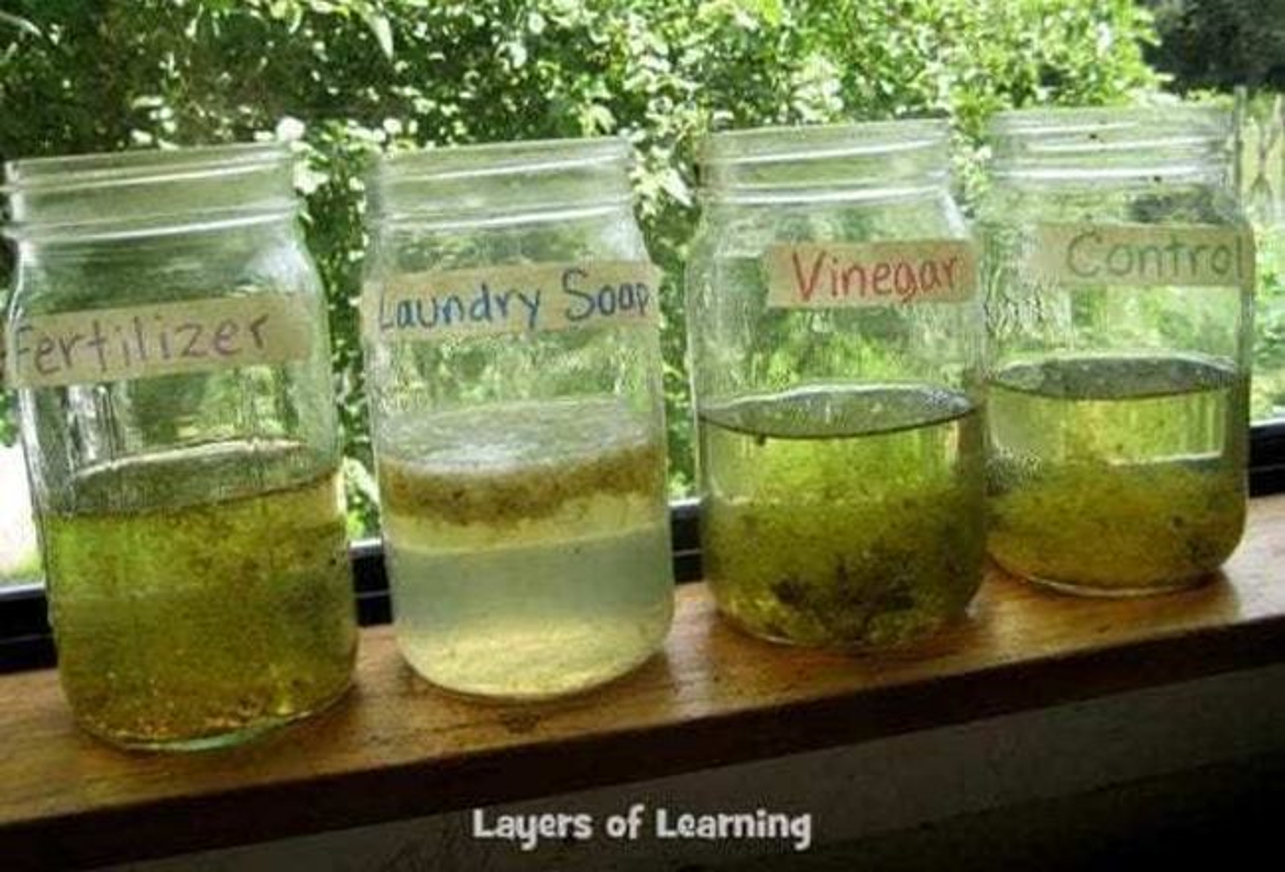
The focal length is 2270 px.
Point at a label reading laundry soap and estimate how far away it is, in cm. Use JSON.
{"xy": [513, 301], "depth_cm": 71.4}
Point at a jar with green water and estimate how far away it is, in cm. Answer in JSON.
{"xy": [835, 386], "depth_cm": 78.4}
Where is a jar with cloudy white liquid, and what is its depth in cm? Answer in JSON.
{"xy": [518, 416], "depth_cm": 75.1}
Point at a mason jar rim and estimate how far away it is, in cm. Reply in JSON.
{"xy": [501, 182], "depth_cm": 71.9}
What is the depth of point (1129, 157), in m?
0.782
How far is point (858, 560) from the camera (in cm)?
74.1
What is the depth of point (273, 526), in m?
0.717
